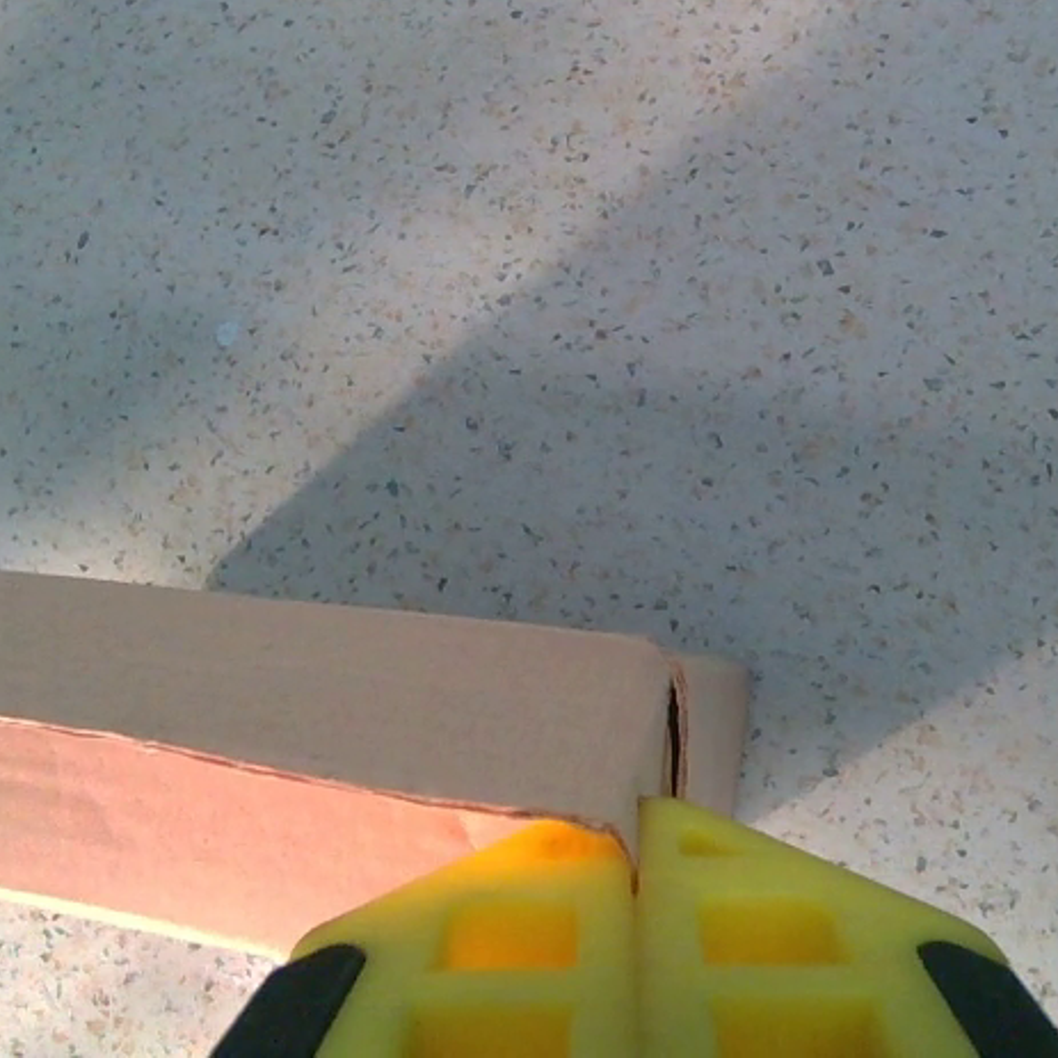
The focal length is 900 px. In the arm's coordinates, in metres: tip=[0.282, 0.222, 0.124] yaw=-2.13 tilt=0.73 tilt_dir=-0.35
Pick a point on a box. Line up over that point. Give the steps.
Box: pixel (279, 693)
Going straight down, the gripper lands at: (724, 797)
Gap right in the image ≈ -0.046 m
Gap up in the image ≈ 0.017 m
Image right, in the arm's axes = (cos(yaw), sin(yaw)) = (cos(-2.13), sin(-2.13)) = (-0.531, -0.848)
Image up, in the arm's axes = (-sin(yaw), cos(yaw)) = (0.848, -0.531)
Move = gap right · image right + gap up · image up = -0.046 · (-0.531, -0.848) + 0.017 · (0.848, -0.531) = (0.039, 0.030) m
Goal = tip + move = (0.282, 0.222) + (0.039, 0.030) = (0.321, 0.252) m
Length of the move = √(0.039² + 0.030²) = 0.049 m
Lined up to begin with (within 0.02 m)? 0.049 ≥ 0.02, so no
